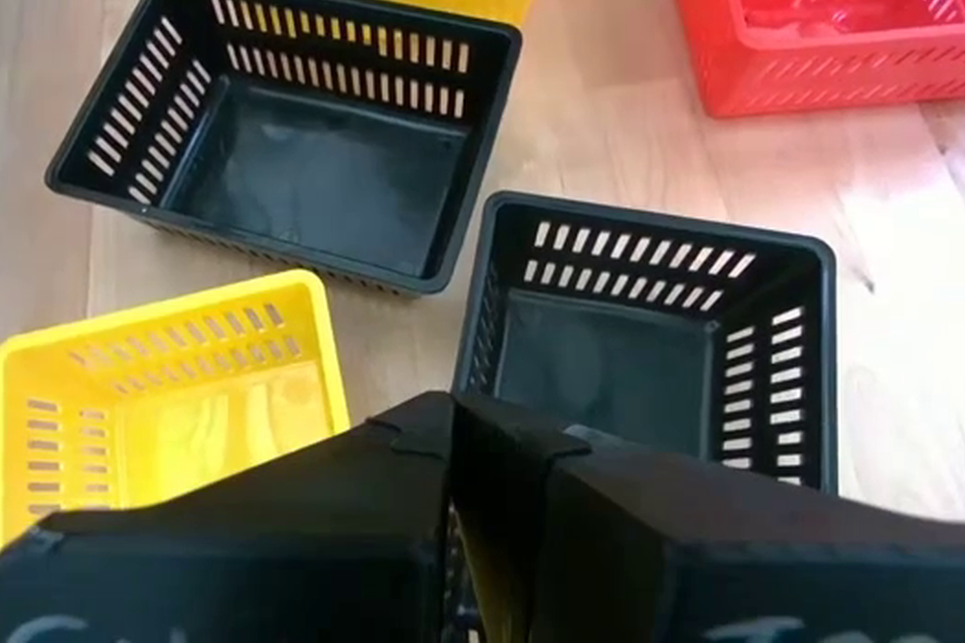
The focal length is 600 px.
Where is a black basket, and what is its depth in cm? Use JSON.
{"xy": [649, 340], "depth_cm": 23.5}
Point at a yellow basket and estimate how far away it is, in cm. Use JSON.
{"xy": [160, 414], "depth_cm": 24.1}
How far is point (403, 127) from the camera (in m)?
0.275
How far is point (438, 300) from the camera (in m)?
0.248
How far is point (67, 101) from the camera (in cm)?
29.4
